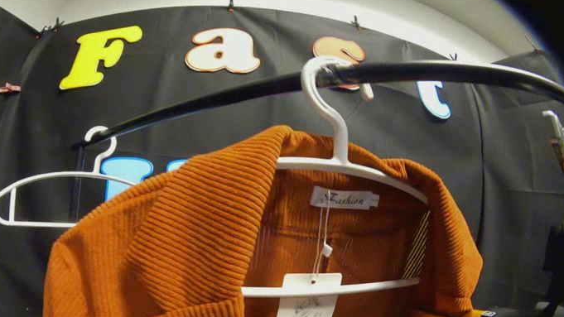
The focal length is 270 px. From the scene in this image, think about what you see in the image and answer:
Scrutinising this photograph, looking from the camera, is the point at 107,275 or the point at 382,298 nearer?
the point at 107,275

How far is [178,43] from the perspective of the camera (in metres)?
0.752

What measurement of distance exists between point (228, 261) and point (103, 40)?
100.4cm

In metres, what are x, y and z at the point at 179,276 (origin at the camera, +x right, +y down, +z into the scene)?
(-0.052, 0.071, 0.118)

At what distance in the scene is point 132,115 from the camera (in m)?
0.662

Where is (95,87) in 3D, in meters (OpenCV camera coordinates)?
(-0.555, -0.294, 0.668)

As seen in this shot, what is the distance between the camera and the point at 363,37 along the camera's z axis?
86.6cm

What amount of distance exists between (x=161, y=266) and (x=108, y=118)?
0.713 m

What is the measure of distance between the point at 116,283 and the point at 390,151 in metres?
0.777

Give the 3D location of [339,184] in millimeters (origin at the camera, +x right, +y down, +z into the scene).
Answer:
(41, 19, 184)

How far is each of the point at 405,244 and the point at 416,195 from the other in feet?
0.158

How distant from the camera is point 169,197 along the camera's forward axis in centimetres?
13.7

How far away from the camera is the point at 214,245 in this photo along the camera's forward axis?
0.127 meters

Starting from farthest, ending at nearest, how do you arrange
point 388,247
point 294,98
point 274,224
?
point 294,98, point 388,247, point 274,224

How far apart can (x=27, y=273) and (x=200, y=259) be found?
2.943 ft

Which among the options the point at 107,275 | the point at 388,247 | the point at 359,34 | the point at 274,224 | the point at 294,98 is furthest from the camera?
the point at 359,34

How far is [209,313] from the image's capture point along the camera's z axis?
10.9 centimetres

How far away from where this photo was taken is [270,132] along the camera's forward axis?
0.539 ft

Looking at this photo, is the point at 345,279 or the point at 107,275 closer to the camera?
the point at 107,275

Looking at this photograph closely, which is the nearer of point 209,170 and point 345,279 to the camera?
point 209,170

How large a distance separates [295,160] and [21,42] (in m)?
1.267

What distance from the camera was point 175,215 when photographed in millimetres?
133

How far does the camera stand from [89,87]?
66.5cm
